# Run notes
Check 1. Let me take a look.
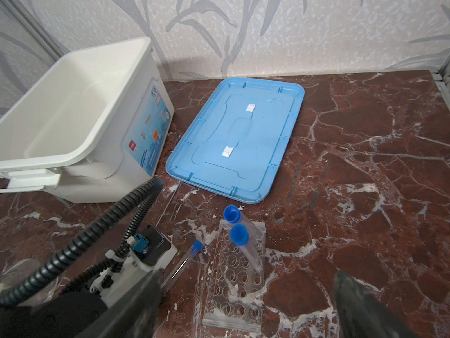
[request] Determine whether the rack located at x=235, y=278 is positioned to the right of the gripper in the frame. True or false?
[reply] False
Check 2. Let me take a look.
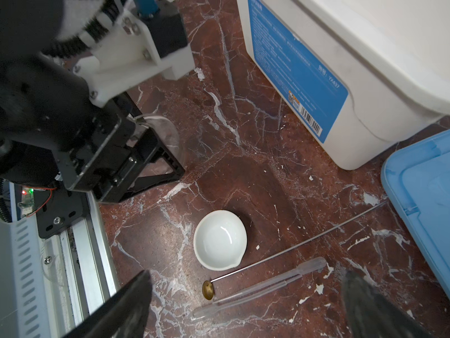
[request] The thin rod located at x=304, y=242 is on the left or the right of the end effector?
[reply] Right
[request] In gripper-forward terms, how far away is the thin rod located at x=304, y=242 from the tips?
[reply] 4.4 in
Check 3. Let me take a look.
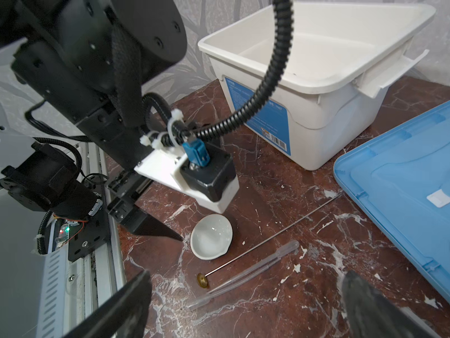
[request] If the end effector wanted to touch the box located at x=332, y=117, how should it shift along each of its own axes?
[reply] 4.8 in right; 1.2 in up; 7.7 in forward
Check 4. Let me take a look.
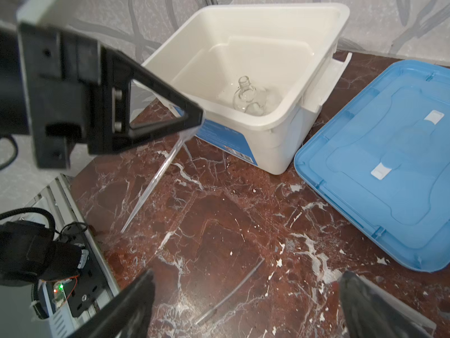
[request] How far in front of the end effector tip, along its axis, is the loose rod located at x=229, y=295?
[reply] 4.9 in
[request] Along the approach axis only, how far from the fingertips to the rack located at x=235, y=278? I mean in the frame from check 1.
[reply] 5.3 in
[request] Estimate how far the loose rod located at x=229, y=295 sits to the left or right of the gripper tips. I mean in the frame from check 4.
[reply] 0.8 in left
